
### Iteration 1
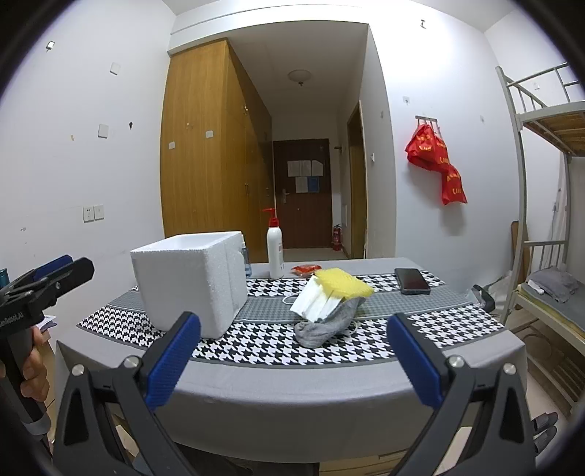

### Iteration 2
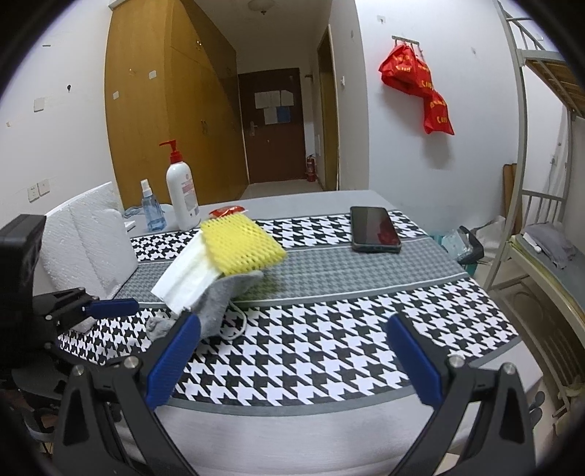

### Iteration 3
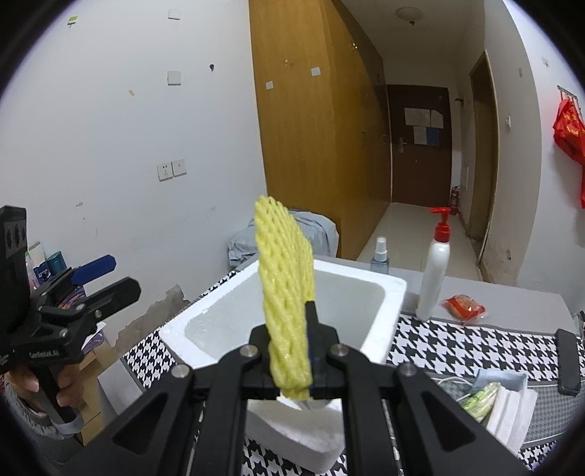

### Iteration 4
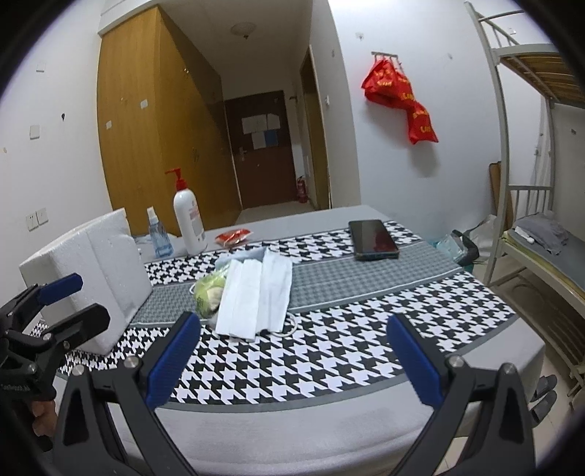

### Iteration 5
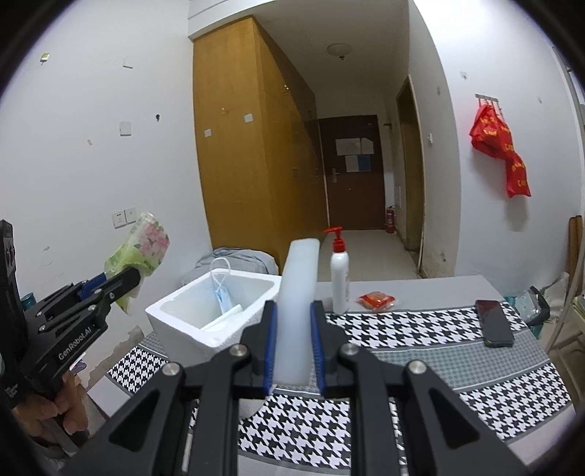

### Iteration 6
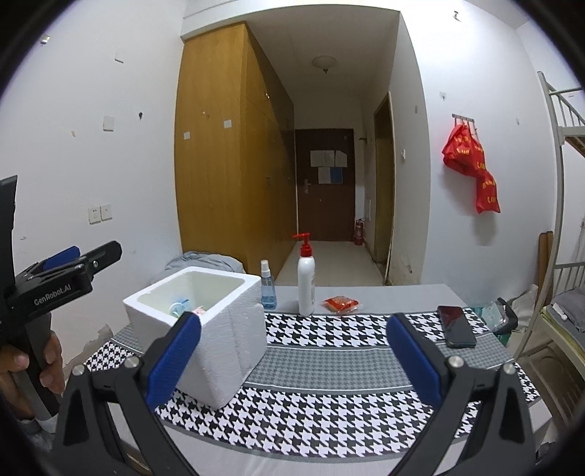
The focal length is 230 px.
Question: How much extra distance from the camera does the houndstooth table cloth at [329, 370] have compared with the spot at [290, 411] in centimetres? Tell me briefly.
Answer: The gap is 8.3 cm.

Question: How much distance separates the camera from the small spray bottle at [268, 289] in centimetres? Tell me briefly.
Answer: That's 57.3 cm.

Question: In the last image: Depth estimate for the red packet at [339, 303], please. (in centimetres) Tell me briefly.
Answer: Its depth is about 54.6 cm.

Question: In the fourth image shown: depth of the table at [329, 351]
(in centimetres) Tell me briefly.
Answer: Depth: 20.7 cm.

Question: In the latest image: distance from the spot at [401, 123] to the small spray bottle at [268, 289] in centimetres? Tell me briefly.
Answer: About 187.8 cm.

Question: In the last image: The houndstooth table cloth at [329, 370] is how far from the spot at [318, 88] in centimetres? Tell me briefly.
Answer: roughly 365.3 cm

